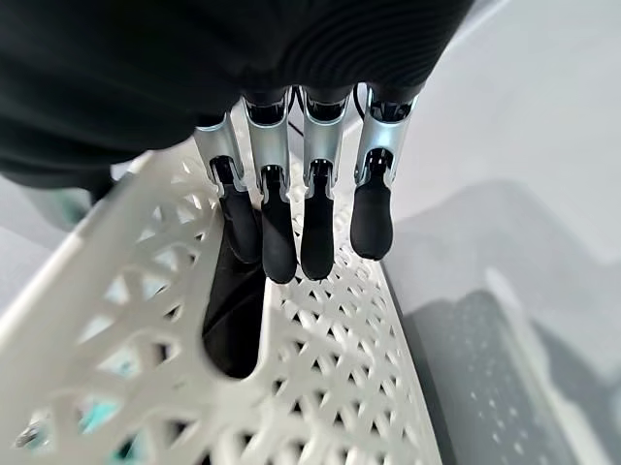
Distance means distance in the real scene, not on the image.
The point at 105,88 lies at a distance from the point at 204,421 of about 7.8 cm.
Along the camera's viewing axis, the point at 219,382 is 8.9 cm out.
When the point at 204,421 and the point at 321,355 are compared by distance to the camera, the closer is the point at 204,421.
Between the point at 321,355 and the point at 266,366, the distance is 2.7 cm.
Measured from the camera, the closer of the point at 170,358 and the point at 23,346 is the point at 23,346.
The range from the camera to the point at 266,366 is 10.3 cm.
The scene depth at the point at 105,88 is 5.0 cm.
